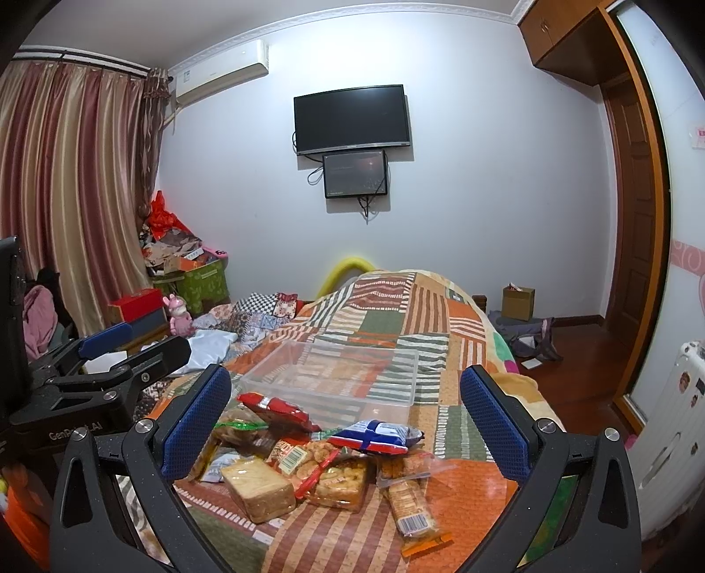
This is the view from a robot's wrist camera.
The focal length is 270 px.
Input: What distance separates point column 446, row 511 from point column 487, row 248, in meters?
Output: Around 1.709 meters.
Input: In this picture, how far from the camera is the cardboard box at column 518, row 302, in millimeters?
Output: The cardboard box at column 518, row 302 sits about 1364 millimeters away.
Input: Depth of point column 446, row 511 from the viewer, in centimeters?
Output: 20.1 centimeters, roughly.
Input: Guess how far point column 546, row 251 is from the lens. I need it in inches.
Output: The depth is 59.6 inches.
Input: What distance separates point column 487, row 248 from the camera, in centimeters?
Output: 160.1 centimeters or so.
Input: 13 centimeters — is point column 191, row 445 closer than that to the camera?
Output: yes
